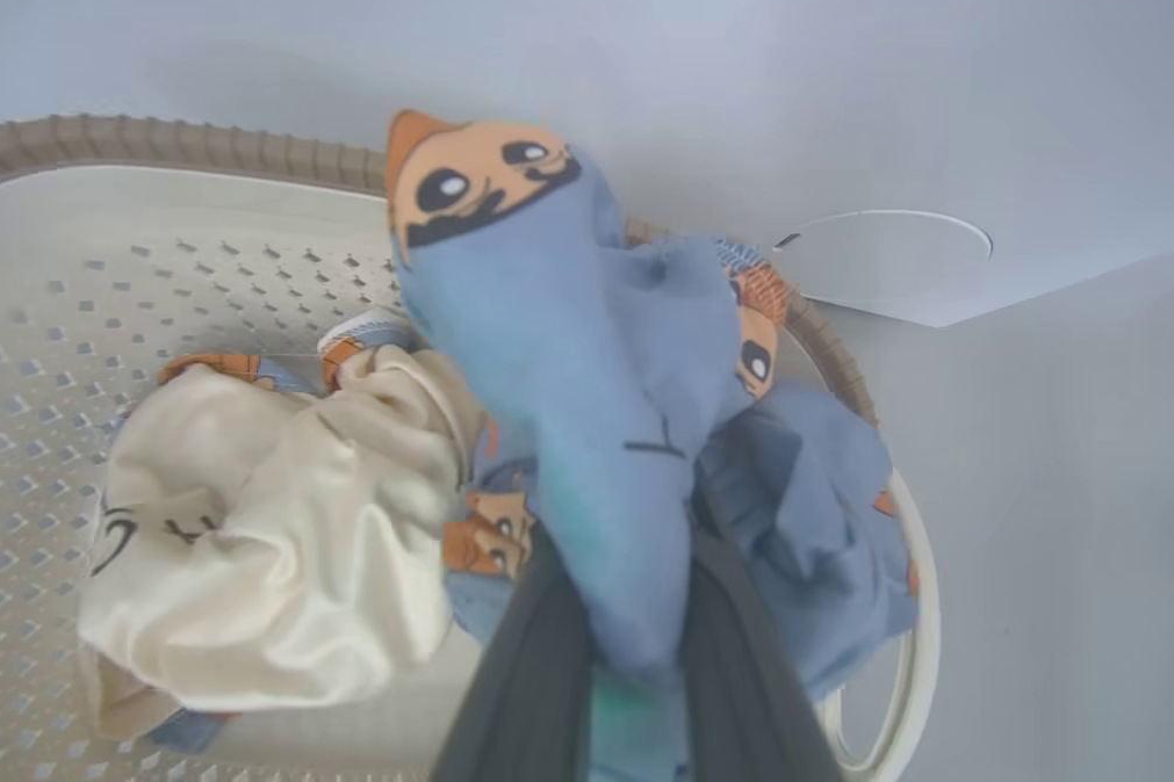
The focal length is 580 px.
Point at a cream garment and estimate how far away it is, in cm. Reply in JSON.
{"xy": [279, 551], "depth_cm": 15.5}
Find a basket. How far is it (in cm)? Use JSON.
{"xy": [47, 295], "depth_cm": 15.9}
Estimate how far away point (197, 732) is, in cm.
20.3
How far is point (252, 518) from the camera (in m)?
0.160
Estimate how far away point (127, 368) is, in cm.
19.2
